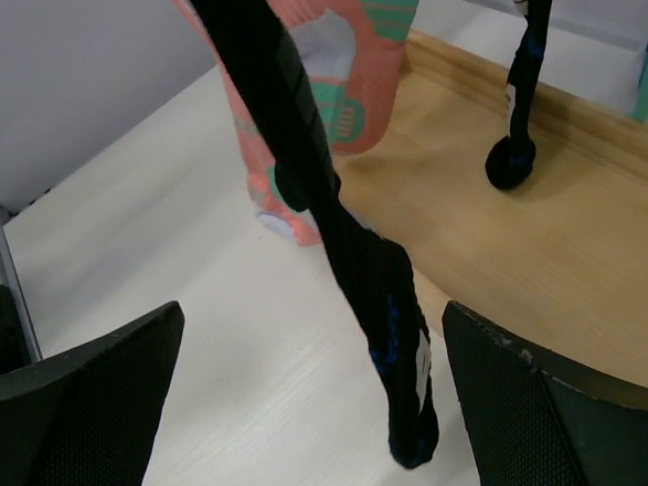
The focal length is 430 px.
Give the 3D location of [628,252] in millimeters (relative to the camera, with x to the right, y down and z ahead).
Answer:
(246, 8, 346)

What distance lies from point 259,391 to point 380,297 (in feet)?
0.815

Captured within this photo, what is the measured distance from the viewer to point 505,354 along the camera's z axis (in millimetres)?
102

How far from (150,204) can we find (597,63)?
0.551 meters

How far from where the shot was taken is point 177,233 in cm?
51.9

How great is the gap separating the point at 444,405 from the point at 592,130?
0.900 feet

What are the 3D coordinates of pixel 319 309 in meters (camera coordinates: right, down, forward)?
(-0.004, 0.063, 0.406)

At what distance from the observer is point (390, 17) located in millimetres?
315

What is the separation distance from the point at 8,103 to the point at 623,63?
0.793 metres

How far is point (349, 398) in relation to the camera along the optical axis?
0.353 m

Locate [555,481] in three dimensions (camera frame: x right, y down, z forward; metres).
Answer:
(0.044, 0.045, 0.081)

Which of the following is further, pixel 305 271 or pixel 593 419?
pixel 305 271

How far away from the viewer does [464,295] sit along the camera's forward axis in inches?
14.50

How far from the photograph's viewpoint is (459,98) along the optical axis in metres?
0.495

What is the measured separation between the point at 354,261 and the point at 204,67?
0.718m

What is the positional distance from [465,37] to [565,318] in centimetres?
39.4

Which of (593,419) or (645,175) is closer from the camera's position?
(593,419)

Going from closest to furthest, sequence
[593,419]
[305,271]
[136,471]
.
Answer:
[593,419], [136,471], [305,271]

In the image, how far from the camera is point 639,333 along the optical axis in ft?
1.025

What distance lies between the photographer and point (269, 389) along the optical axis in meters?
0.378

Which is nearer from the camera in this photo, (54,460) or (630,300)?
(54,460)

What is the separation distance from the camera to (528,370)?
9.2cm

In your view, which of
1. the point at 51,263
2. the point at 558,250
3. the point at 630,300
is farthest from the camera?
the point at 51,263
